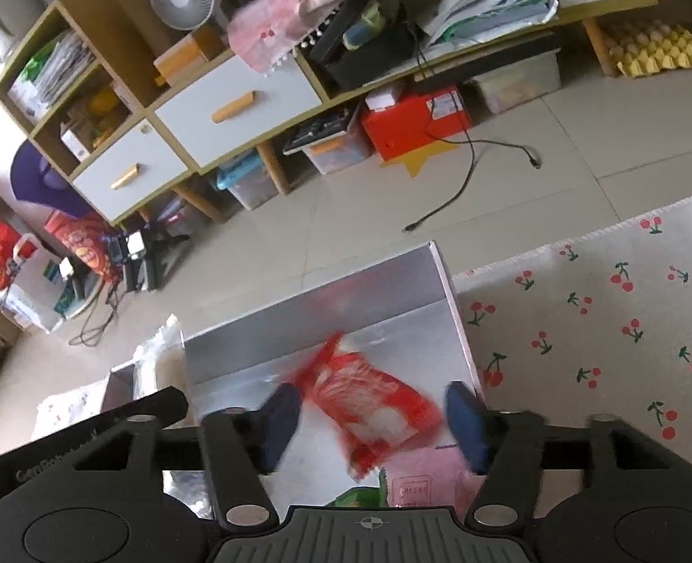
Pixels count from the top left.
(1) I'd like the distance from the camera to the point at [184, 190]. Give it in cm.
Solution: 107.8
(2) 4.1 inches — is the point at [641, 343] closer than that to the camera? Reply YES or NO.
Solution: NO.
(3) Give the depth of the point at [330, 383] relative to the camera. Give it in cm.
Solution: 20.6
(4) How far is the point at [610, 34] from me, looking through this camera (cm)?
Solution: 76.1
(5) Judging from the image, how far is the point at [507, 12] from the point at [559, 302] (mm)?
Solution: 721
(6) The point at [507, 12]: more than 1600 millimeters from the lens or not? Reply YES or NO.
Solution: NO.
